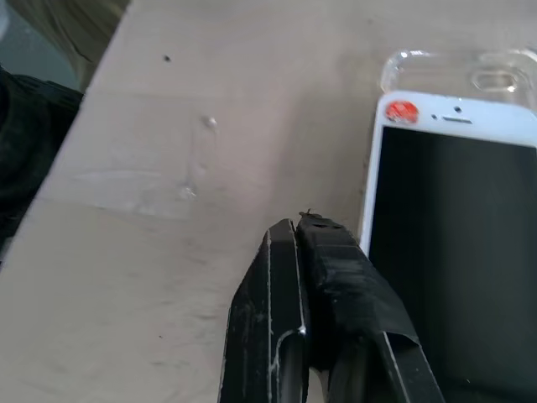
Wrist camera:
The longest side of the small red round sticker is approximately 12 mm.
